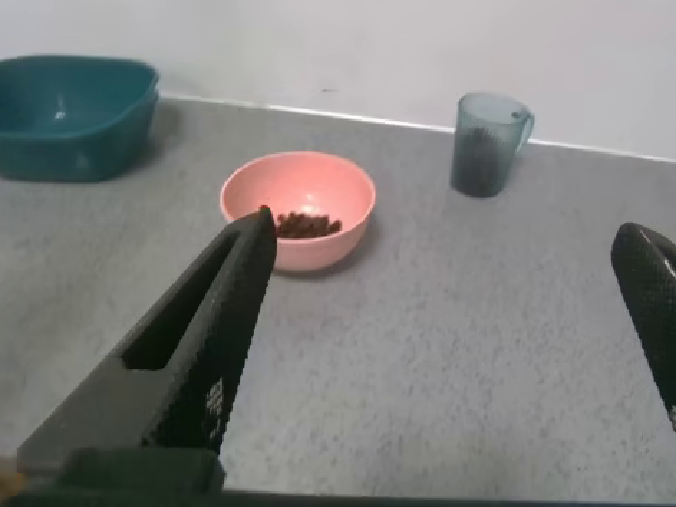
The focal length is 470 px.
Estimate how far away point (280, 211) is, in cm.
51.7
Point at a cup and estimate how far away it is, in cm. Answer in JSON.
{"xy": [495, 124], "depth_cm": 52.9}
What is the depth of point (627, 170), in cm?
70.0
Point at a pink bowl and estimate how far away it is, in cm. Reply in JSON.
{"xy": [310, 183], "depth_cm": 51.8}
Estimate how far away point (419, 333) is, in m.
0.432
